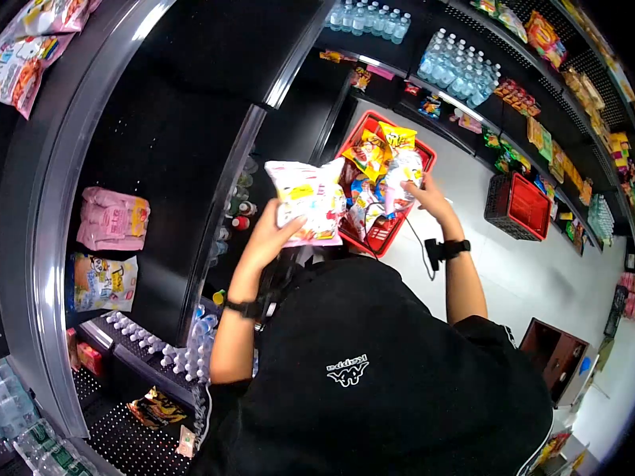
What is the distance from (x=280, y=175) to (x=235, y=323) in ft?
0.885

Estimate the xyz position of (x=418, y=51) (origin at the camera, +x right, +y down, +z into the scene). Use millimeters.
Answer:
(675, -1195, 1122)

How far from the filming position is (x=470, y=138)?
4.627ft

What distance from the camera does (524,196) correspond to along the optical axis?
1188 mm

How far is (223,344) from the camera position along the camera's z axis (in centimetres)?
36.9

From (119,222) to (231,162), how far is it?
0.306m

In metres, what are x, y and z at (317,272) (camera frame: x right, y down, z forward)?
(0.001, 0.073, 0.504)

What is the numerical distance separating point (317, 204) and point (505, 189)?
159.9cm

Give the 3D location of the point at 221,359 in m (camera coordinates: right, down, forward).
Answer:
(-0.166, 0.213, 0.363)

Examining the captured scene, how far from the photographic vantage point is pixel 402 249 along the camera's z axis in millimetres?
1428

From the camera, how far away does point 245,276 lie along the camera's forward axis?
0.398m

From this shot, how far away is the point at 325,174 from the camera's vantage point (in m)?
0.416

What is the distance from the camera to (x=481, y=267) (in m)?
1.454

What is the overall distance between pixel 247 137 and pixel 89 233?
43.2 cm

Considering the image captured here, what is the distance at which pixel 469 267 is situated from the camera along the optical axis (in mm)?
409

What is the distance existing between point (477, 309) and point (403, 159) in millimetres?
357

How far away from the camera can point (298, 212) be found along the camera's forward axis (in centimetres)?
42.9
